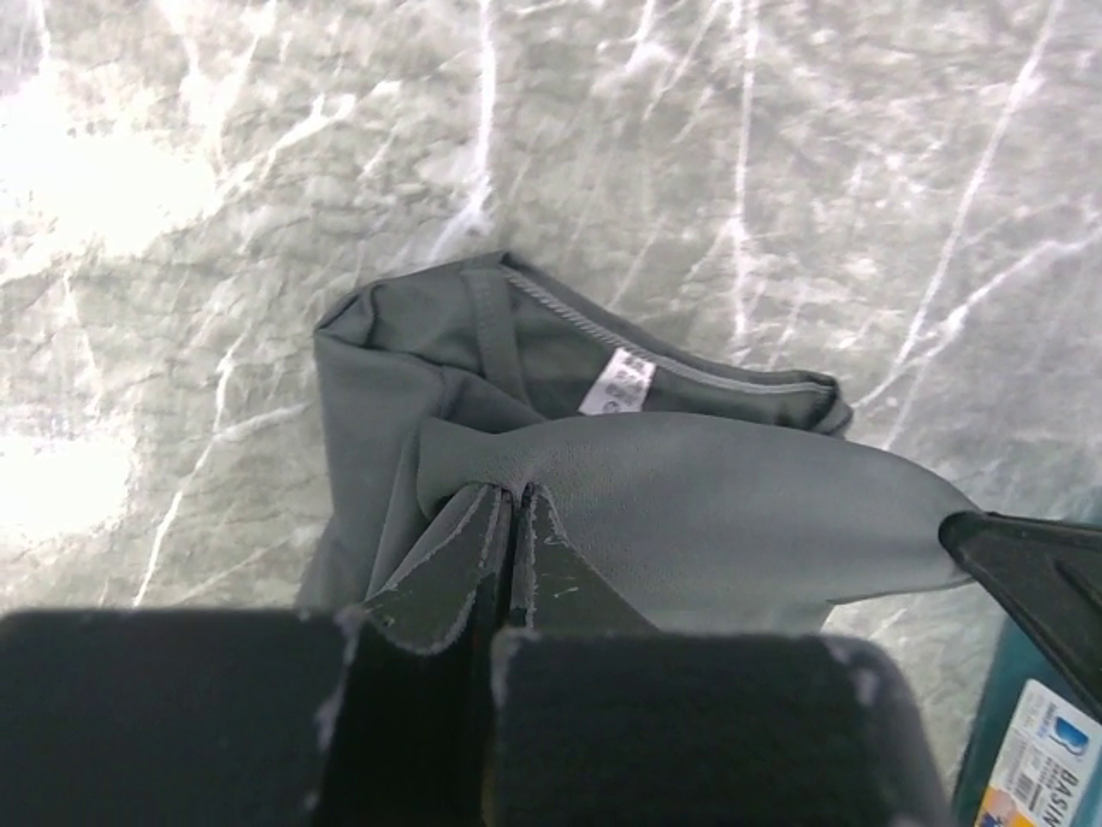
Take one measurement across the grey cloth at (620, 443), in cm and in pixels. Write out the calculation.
True size ~ 21.0 cm
Endpoints: (323, 425), (908, 462)
Apparent size = sqrt((908 - 323)**2 + (462 - 425)**2) = 586 px
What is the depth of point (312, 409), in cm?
22.6
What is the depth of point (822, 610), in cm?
24.7
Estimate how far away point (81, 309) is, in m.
0.192
